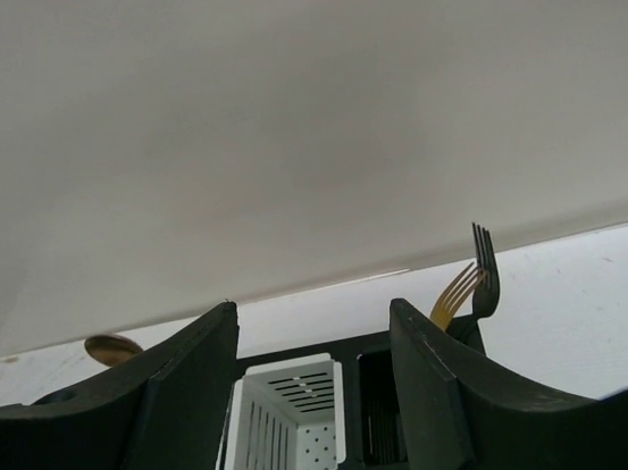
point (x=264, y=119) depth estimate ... 0.369 metres
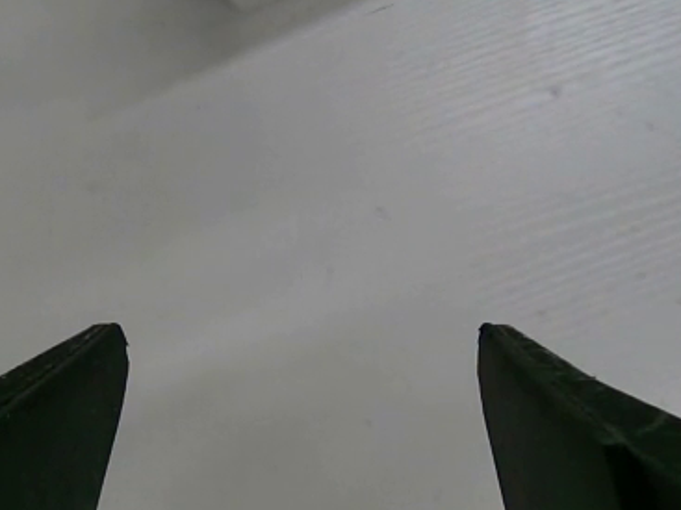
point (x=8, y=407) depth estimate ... 0.097 metres
